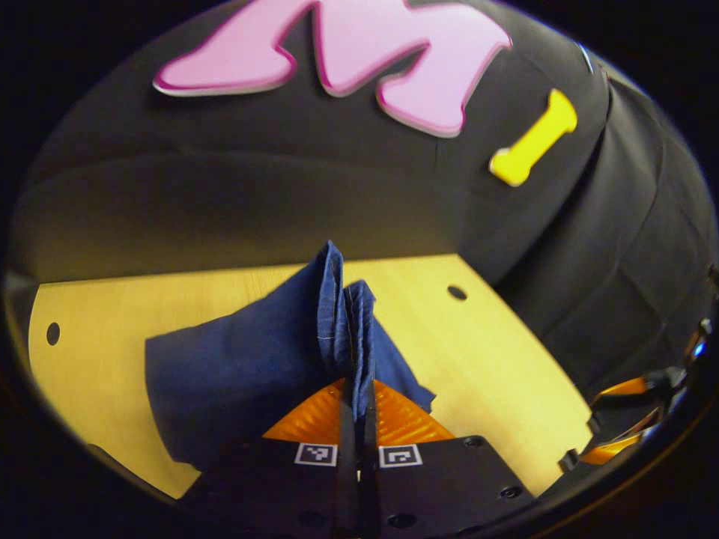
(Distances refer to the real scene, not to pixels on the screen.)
[INFO] straight-line distance the spot at (464, 344) to the spot at (424, 364): 104 millimetres
[INFO] depth order the spot at (424, 372) vs the spot at (550, 333) - farther: The spot at (550, 333)
[INFO] larger camera distance the spot at (464, 344) or the spot at (165, 242): The spot at (464, 344)
[INFO] nearest pick (the spot at (424, 364), the spot at (380, 174)): The spot at (380, 174)
